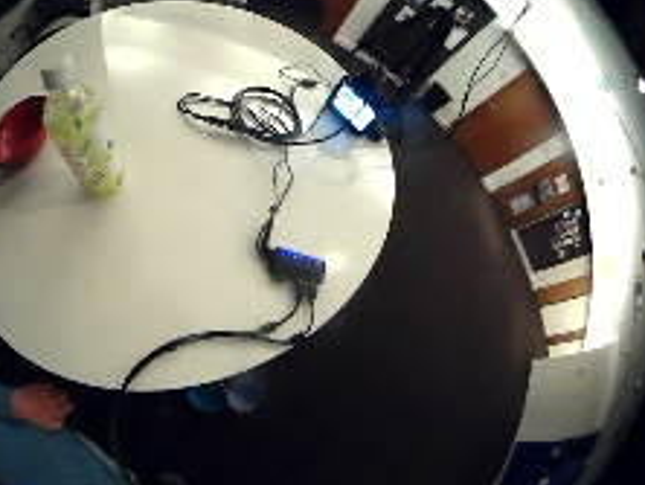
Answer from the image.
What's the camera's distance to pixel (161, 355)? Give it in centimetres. I'd estimate 20.3 centimetres.
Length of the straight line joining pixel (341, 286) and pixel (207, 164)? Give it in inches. About 12.2 inches.
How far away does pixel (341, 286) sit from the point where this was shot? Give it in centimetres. Somewhere near 37.8 centimetres.
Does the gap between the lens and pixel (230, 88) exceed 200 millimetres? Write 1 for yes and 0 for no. 1
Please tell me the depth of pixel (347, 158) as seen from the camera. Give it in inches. Approximately 19.8 inches.
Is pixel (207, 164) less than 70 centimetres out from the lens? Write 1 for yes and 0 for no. 1
